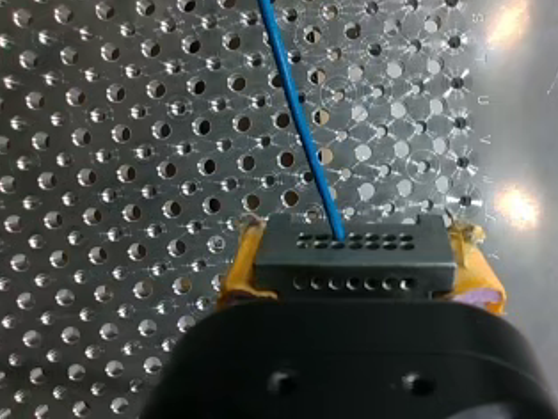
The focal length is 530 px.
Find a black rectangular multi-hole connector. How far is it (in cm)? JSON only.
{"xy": [390, 261], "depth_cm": 11.0}
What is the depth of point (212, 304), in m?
0.29
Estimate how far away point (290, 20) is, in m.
0.28
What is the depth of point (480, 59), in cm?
28.1
